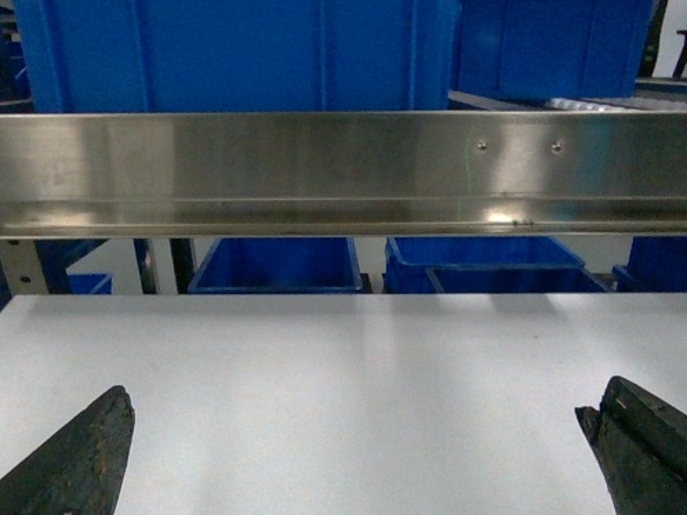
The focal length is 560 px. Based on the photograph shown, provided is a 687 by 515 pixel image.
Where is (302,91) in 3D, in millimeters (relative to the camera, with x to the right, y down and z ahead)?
(-31, -128, 437)

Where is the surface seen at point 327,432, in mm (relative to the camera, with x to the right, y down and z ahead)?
(-11, 122, 382)

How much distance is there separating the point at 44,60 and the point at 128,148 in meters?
0.090

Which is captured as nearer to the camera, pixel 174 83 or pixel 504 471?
pixel 504 471

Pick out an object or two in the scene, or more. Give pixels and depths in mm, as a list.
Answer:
- blue bins (222, 18): 411 mm

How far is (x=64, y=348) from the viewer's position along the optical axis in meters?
0.458

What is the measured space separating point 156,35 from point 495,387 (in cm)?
36.8

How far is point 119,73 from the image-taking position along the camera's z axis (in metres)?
0.422

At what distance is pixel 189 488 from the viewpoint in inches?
13.22

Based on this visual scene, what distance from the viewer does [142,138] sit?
1.368 ft

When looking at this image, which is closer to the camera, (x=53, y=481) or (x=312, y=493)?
(x=53, y=481)

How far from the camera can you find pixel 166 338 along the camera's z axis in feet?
1.553

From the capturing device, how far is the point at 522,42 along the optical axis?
2.996 feet

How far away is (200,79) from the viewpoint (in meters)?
0.428

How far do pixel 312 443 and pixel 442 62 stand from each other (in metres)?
0.301

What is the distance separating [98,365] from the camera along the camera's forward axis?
0.439 m

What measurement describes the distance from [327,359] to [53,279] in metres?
0.390
